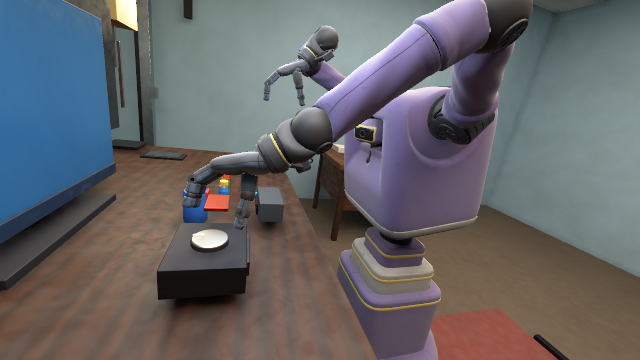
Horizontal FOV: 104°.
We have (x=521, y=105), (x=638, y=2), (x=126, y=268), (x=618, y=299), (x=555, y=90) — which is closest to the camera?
(x=126, y=268)

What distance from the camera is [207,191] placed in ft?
2.02

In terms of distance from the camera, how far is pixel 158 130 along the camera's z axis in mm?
2382

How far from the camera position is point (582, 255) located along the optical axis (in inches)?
104.29

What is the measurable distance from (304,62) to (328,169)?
1742 millimetres

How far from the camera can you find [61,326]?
328 millimetres

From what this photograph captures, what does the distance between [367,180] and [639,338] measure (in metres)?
2.24

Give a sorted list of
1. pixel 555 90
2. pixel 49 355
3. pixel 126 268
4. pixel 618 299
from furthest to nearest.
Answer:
pixel 555 90 > pixel 618 299 > pixel 126 268 > pixel 49 355

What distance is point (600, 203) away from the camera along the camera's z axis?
8.716ft

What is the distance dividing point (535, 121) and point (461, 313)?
3.06m

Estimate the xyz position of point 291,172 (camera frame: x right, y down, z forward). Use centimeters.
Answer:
(-32.5, -8.5, 287.0)

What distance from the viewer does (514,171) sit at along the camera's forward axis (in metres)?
3.51

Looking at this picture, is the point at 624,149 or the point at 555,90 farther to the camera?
the point at 555,90

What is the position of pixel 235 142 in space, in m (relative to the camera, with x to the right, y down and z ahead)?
(-0.873, -0.387, 2.602)

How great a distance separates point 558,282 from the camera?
81.68 inches

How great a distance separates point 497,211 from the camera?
12.001ft

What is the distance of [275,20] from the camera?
235.1 cm

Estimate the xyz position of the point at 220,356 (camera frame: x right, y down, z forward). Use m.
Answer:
(-0.127, 0.226, 0.322)

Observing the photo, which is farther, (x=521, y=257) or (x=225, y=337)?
(x=521, y=257)

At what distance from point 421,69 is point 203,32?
99.02 inches

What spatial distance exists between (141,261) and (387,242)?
77.9cm

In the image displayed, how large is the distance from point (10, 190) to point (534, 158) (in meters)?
4.38

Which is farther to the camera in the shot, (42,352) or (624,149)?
(624,149)
